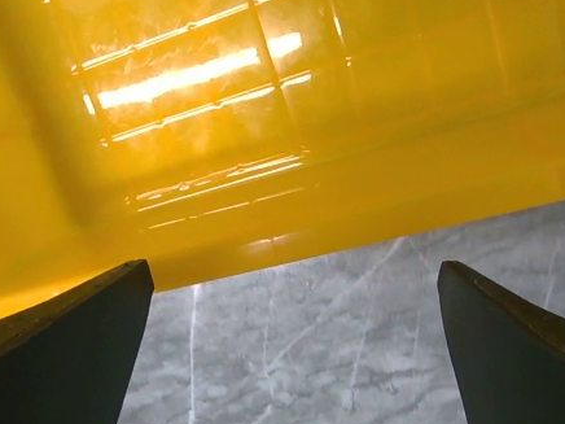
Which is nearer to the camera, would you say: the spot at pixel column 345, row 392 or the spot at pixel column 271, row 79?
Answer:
The spot at pixel column 271, row 79.
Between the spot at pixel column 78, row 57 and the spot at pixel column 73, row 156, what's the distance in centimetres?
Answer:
3.9 centimetres.
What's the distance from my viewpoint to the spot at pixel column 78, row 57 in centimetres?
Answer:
20.2 centimetres.
